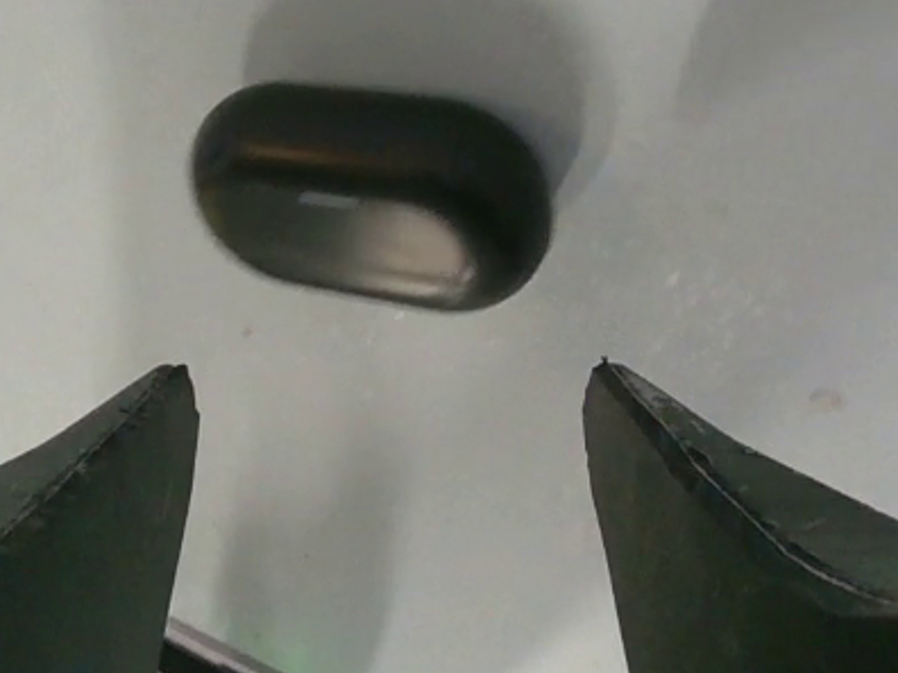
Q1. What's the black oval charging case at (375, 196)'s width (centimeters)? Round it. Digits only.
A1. 3

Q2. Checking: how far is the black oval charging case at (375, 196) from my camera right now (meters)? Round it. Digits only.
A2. 0.16

